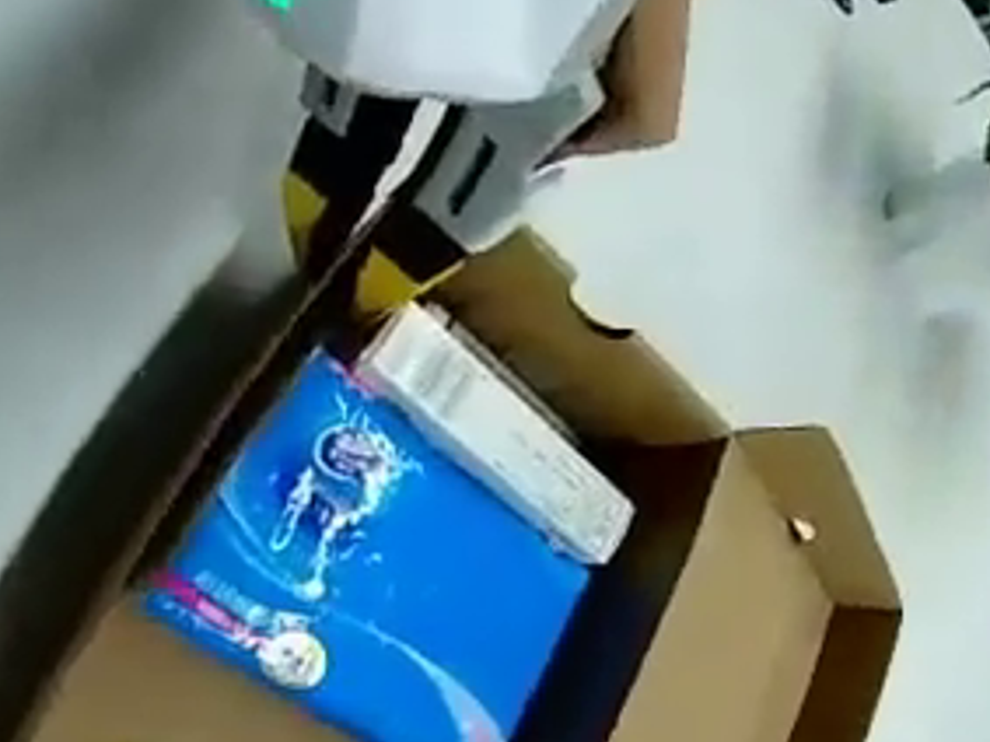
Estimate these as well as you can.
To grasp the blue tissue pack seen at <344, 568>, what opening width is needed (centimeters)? Roughly 9.3cm.
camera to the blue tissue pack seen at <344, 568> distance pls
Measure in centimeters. Roughly 22.0cm.
